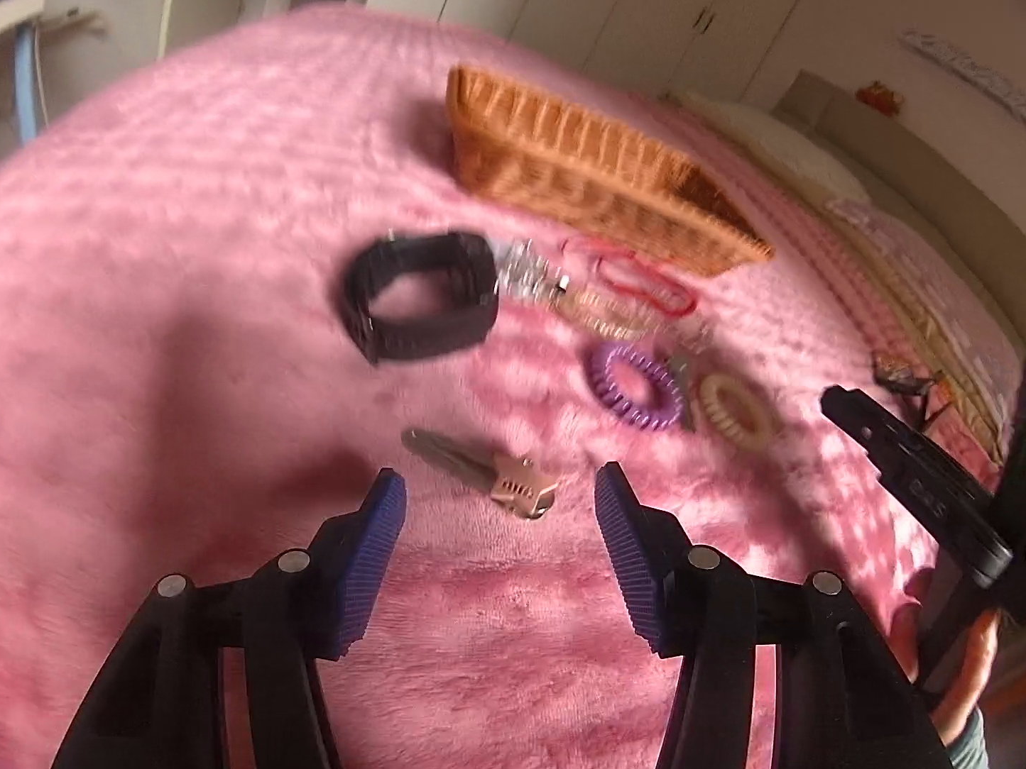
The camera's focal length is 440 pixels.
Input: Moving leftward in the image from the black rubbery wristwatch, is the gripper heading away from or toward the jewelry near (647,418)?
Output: away from
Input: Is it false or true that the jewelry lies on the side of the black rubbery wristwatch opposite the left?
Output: true
